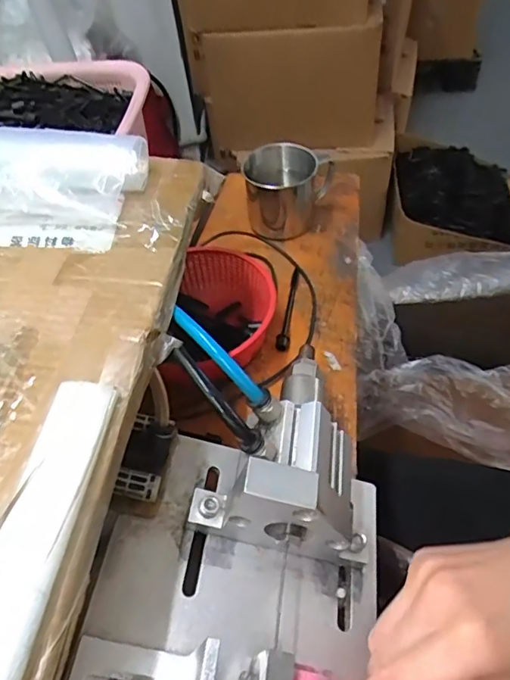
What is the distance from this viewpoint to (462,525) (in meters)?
0.480

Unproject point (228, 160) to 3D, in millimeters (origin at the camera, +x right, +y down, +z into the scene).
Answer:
(-95, -632, 1821)

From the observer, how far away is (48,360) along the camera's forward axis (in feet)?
0.858

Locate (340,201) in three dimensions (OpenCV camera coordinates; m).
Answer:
(0.092, -0.149, 0.558)

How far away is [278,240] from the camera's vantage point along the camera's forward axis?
527mm

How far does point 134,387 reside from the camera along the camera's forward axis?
253mm

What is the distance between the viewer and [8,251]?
315mm

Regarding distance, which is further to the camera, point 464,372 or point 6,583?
point 464,372

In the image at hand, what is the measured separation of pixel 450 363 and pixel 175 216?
0.523 metres

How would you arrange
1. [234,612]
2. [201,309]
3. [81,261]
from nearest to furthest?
[234,612], [81,261], [201,309]

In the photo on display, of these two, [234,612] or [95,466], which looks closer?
[95,466]

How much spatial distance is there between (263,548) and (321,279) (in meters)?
0.266

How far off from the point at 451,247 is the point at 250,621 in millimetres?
1379

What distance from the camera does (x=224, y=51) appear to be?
4.145ft

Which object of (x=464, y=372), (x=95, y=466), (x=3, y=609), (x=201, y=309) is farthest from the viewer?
(x=464, y=372)

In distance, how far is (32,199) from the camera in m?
0.328

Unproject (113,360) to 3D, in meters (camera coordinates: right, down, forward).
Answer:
(-0.071, 0.010, 0.260)

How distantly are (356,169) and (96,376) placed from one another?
1283 mm

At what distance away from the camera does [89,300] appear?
0.940ft

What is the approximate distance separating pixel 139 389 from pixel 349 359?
21.9 centimetres

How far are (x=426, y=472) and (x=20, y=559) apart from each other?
1.370ft

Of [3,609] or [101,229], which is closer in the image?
[3,609]

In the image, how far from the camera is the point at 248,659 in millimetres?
266
